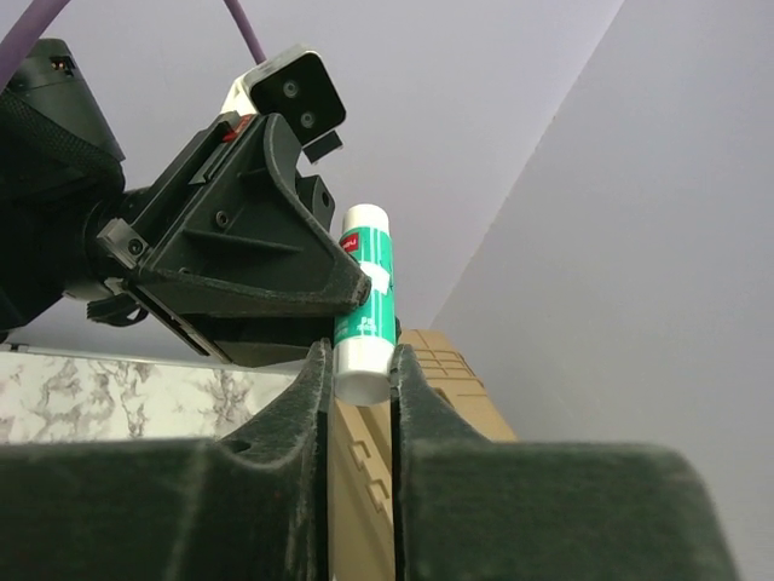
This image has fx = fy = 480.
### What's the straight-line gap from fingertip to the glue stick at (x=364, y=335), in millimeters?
15

